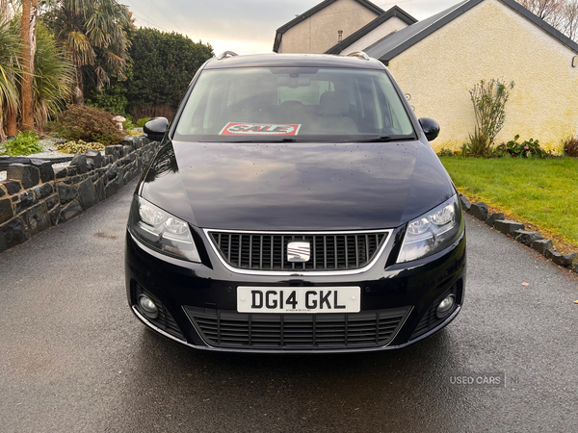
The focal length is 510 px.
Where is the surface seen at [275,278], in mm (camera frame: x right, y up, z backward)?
(-60, -289, -2367)

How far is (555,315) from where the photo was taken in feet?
11.9

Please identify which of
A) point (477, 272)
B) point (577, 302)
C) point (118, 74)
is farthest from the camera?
point (118, 74)

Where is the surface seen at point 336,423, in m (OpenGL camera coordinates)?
(0.22, -0.96, -2.36)

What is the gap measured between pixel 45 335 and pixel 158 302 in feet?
3.91

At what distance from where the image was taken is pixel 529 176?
414 inches

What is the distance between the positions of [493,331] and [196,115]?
2.58 meters

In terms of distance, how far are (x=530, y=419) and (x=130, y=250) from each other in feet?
7.04

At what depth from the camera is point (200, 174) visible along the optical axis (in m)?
2.92

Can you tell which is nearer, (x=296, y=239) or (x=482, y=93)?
(x=296, y=239)

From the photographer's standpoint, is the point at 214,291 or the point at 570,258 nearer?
the point at 214,291

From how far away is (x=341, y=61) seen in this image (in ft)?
14.2

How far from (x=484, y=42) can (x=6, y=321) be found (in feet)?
49.0

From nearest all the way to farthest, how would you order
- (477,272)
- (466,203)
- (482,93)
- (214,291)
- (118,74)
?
(214,291) < (477,272) < (466,203) < (482,93) < (118,74)

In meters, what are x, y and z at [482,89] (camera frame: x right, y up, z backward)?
(5.67, 3.72, -14.97)

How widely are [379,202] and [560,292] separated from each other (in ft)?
7.83

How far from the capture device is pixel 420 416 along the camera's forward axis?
2430mm

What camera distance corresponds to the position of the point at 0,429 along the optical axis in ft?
7.62

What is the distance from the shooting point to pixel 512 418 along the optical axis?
2.41 meters

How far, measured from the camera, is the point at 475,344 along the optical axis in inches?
123

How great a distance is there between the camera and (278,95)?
3.92 metres

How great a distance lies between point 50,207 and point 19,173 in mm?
771

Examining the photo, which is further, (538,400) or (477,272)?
(477,272)
